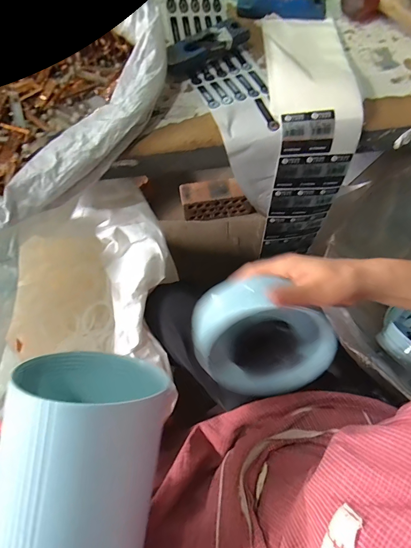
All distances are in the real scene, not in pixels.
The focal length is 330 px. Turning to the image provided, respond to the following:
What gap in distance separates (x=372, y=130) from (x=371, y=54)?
0.443 feet

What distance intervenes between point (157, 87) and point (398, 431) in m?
0.426

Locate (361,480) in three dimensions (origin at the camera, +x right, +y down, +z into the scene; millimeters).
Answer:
(101, 134, 215)

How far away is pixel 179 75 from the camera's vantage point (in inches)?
18.05

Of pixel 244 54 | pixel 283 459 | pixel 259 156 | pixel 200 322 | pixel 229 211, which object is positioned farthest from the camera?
pixel 229 211

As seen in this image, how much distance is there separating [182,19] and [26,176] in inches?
12.79

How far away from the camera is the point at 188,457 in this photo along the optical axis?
1.410 feet

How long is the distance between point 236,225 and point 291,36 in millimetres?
606

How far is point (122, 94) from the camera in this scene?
40.3cm

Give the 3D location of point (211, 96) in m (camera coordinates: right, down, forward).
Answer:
(0.008, -0.237, 0.442)

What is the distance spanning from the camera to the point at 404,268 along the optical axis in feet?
0.981

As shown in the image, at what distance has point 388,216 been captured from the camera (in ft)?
2.082

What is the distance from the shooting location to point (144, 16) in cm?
39.8

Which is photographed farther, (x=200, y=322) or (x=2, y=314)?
(x=2, y=314)

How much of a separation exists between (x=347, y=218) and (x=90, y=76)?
477 mm

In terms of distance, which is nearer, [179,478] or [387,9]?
[179,478]

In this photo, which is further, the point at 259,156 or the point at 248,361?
the point at 259,156

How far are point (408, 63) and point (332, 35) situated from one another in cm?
11.9

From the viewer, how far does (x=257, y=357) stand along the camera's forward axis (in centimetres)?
34.5

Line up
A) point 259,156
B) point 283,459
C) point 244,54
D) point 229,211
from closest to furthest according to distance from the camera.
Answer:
point 283,459, point 259,156, point 244,54, point 229,211

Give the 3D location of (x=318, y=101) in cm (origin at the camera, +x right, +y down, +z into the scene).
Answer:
(14.6, -22.3, 42.7)

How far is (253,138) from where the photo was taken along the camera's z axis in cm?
42.3

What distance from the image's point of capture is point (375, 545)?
0.176 m
